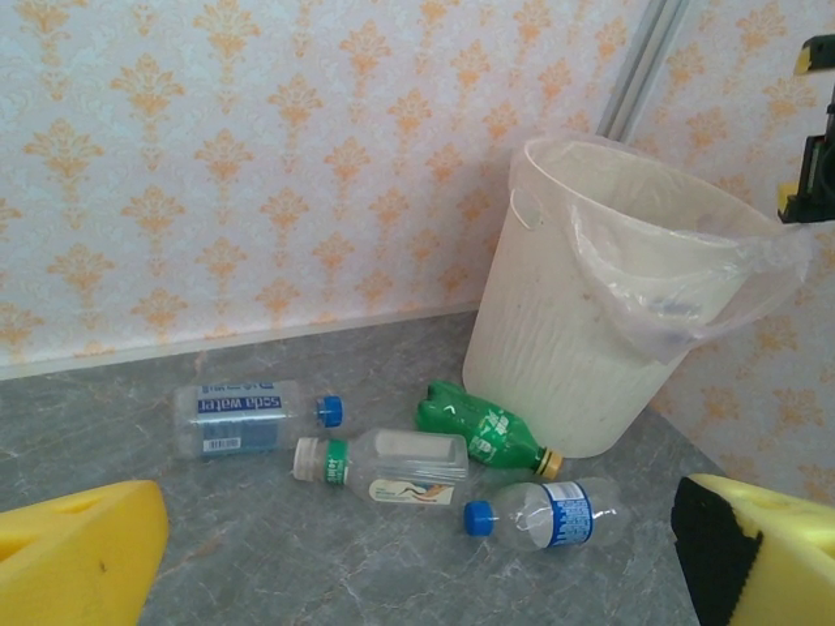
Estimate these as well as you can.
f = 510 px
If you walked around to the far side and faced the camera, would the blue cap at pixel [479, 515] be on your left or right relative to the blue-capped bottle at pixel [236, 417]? left
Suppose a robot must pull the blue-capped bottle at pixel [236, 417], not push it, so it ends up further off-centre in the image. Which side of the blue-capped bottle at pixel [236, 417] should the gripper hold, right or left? left
